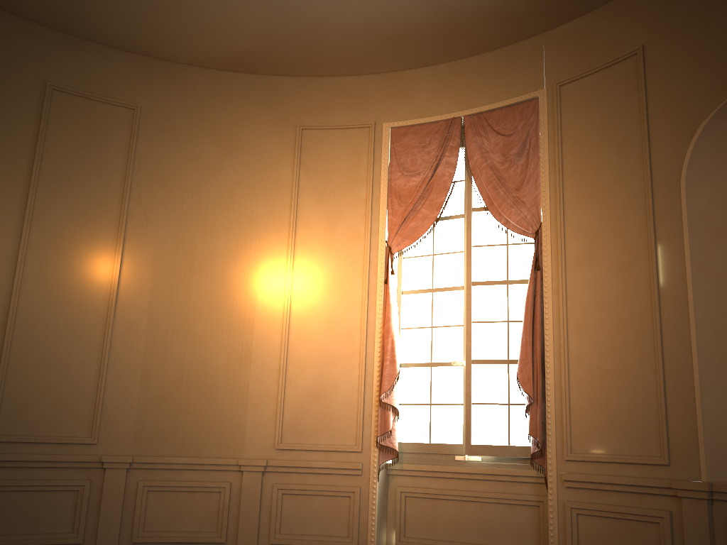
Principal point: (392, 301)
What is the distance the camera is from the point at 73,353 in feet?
15.8

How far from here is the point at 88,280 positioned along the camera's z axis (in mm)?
4950

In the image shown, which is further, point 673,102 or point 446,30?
point 446,30

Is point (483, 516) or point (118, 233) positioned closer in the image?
point (483, 516)

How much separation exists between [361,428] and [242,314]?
137cm

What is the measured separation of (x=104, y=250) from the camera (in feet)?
16.5

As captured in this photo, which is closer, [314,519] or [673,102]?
[673,102]

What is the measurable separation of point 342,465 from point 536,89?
3302 millimetres

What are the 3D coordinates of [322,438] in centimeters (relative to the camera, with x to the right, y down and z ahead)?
(-55, 108, 499)

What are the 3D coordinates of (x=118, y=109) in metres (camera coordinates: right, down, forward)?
(-2.30, -1.61, 5.29)

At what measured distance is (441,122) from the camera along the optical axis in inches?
210

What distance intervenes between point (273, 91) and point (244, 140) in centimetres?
54

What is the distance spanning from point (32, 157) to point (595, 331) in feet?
14.5

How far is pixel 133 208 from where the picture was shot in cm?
519

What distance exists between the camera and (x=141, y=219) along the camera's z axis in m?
5.19

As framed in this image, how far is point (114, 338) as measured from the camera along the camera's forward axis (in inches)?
195

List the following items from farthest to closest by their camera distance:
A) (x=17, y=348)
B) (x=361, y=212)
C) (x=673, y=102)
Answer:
(x=361, y=212), (x=17, y=348), (x=673, y=102)

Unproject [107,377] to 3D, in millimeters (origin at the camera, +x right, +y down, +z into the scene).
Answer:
(-2207, 586, 4875)

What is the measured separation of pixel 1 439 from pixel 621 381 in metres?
4.29

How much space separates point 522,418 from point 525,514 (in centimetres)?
68

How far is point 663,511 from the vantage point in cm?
370

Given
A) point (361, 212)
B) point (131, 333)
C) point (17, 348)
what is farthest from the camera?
point (361, 212)

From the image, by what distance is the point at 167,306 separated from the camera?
512 centimetres
